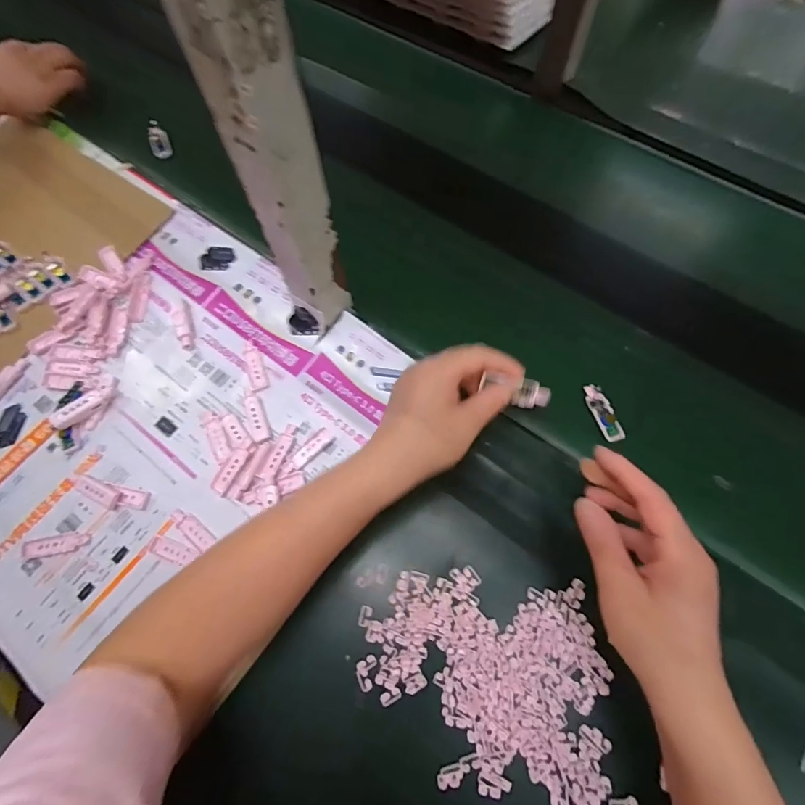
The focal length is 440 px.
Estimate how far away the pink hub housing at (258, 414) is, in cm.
40.6
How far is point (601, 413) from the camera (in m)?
0.397
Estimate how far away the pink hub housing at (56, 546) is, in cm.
37.5
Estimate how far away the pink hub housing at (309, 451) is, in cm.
39.5
